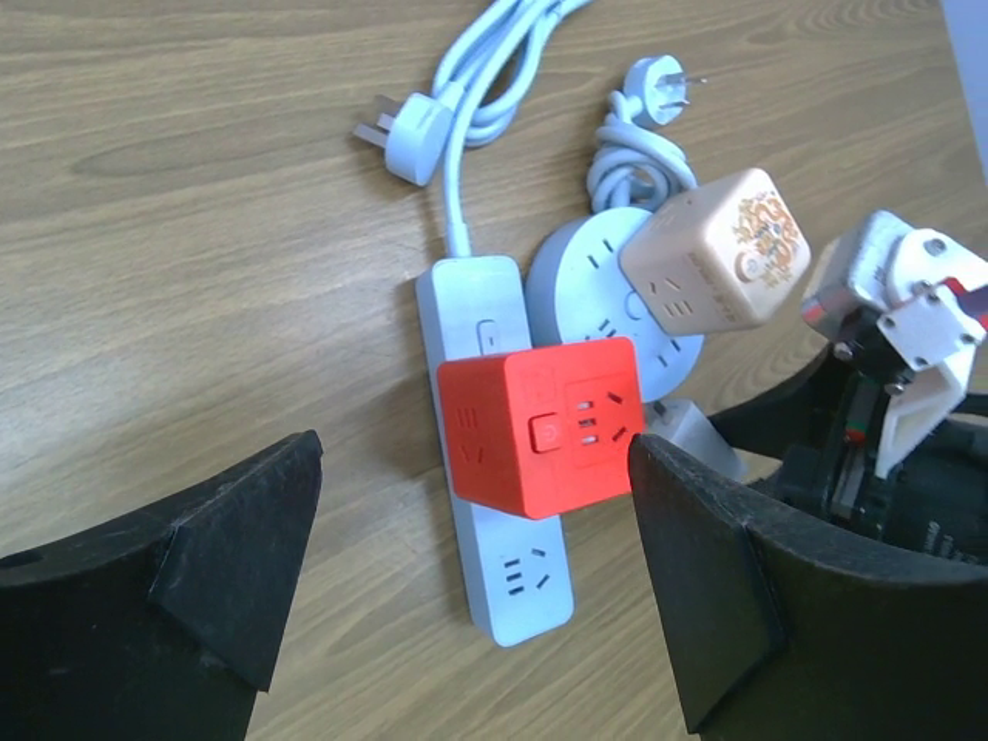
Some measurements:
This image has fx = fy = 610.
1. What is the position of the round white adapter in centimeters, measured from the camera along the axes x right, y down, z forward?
(4.0, -3.8, 29.0)
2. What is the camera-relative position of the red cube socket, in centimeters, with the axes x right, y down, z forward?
(1.5, 1.5, 20.8)
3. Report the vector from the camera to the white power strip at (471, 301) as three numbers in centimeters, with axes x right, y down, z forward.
(-1.2, -3.4, 26.6)
